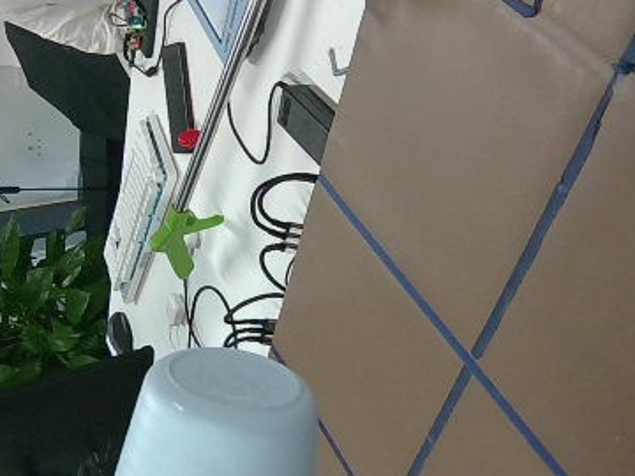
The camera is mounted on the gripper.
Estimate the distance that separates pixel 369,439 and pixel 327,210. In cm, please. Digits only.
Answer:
21.9
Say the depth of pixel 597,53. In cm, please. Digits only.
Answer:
48.8
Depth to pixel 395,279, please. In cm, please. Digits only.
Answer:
69.8
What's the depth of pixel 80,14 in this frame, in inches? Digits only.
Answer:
61.5
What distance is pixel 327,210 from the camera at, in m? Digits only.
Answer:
0.773
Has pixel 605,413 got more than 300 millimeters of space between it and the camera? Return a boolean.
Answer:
true
